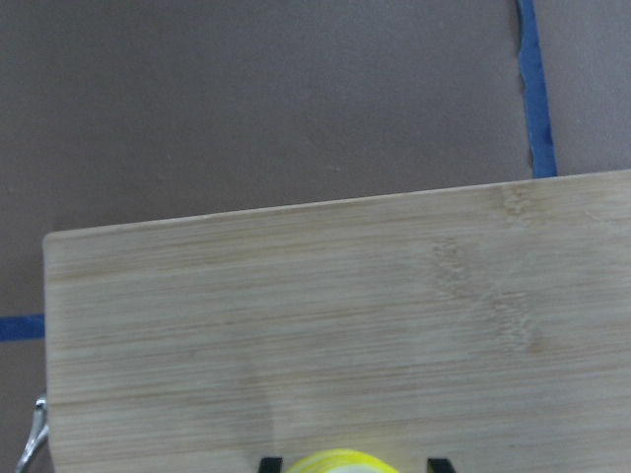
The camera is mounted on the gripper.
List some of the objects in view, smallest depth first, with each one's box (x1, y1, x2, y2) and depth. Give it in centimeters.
1. wooden cutting board: [44, 171, 631, 473], 18.1 cm
2. blue tape strip: [0, 314, 45, 342], 20.2 cm
3. blue tape strip: [517, 0, 557, 178], 20.6 cm

